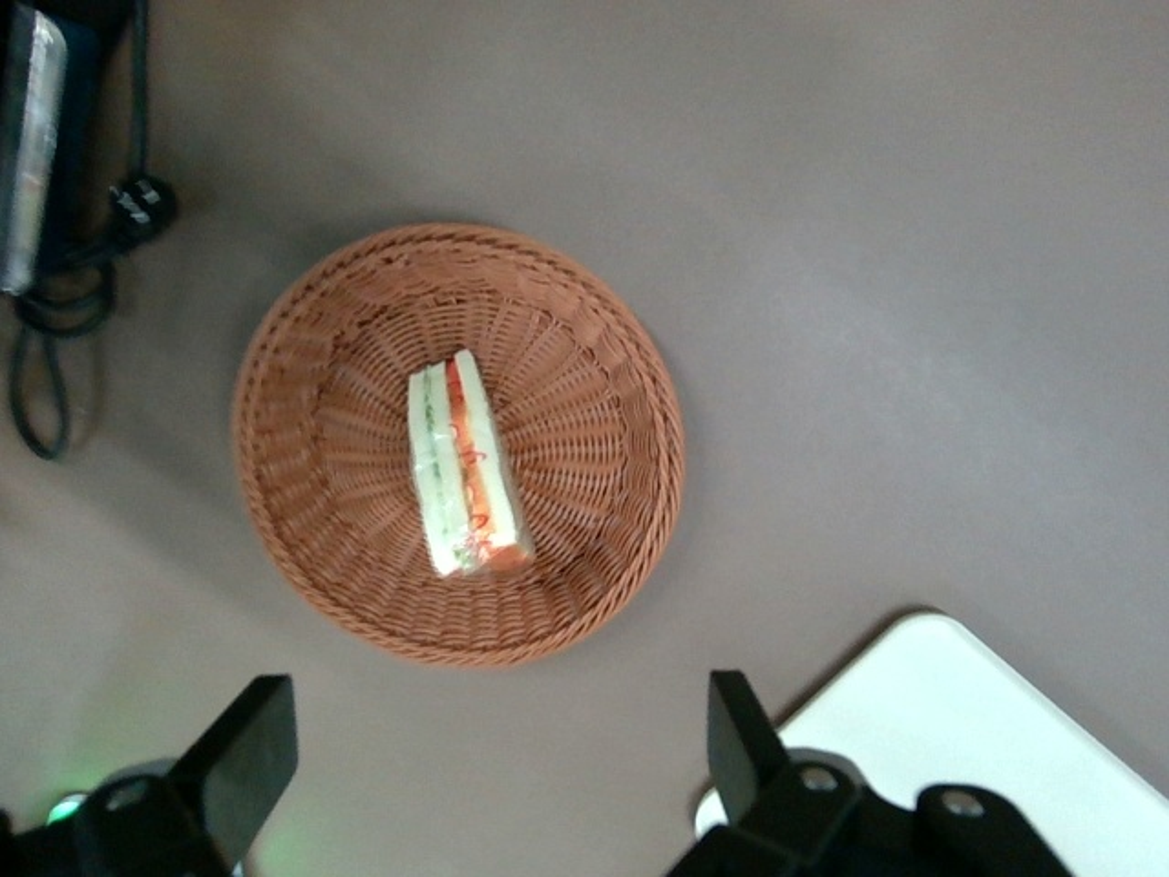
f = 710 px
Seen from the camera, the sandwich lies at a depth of 436 millimeters.
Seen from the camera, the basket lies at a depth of 445 millimeters.
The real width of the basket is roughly 291 millimeters.
